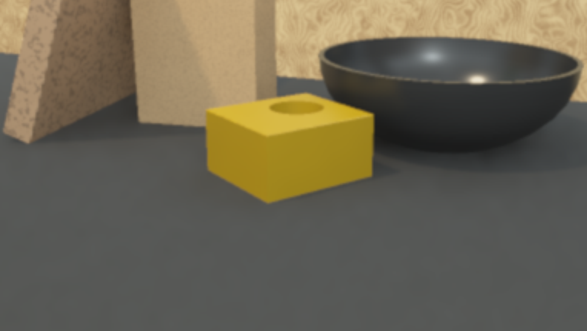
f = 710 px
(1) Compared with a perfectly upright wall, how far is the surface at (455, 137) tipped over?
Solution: 46 degrees.
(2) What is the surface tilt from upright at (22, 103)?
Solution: 0 degrees.
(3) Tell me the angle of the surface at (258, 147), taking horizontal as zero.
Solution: 90 degrees.
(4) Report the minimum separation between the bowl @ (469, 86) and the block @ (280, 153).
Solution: 1.0 cm.
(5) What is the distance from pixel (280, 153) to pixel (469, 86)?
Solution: 10.2 cm.
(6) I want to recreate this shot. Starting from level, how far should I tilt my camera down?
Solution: 19 degrees.
